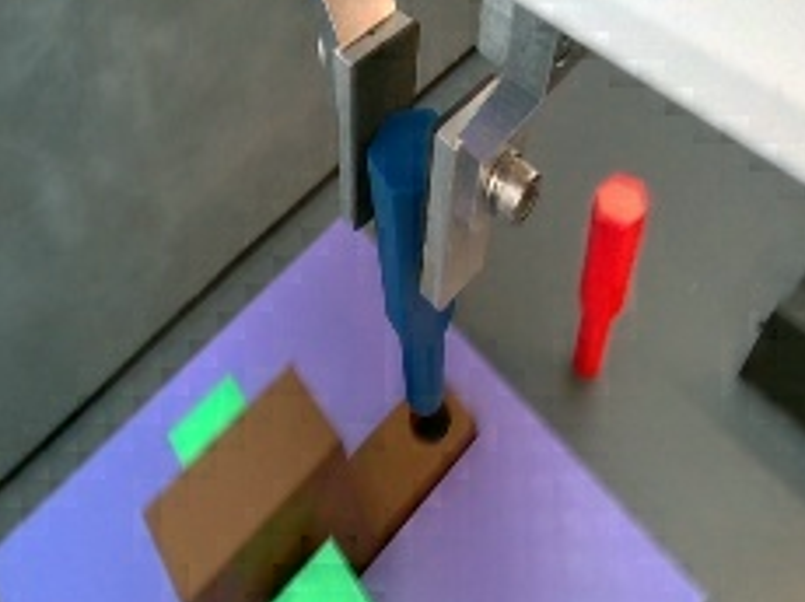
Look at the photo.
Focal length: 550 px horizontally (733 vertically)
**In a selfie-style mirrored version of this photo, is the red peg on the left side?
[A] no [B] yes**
[B] yes

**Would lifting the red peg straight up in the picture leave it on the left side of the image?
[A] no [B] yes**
[A] no

